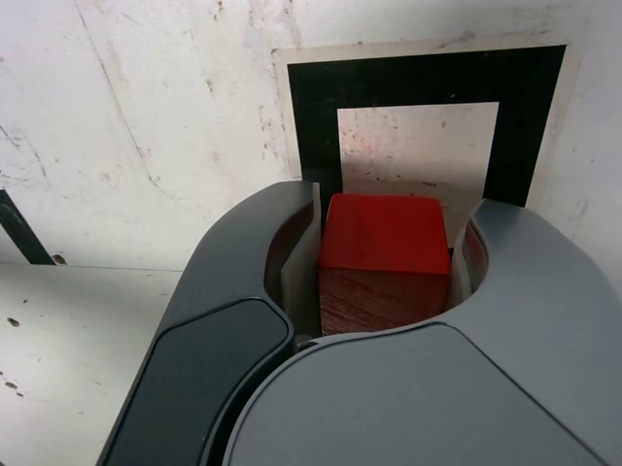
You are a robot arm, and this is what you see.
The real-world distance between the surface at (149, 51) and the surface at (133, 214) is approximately 0.086 m.
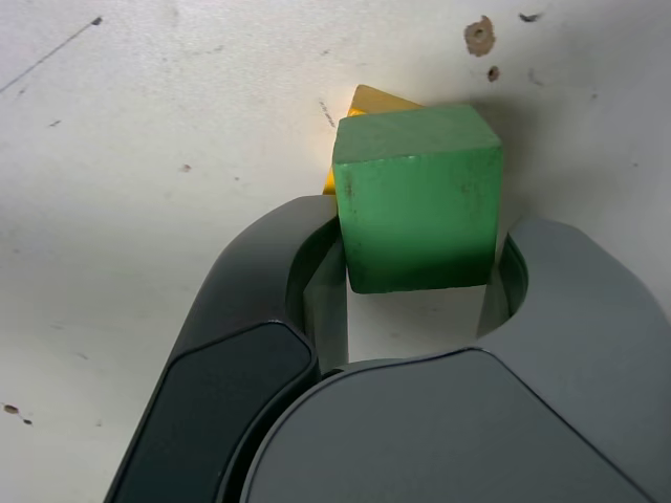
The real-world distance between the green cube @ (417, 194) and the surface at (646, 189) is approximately 0.134 m.
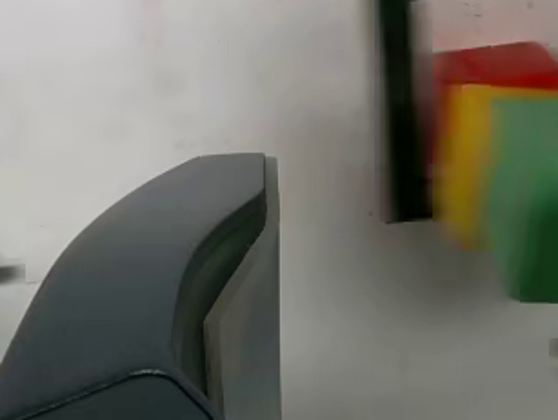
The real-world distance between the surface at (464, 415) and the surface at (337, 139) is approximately 0.157 m.
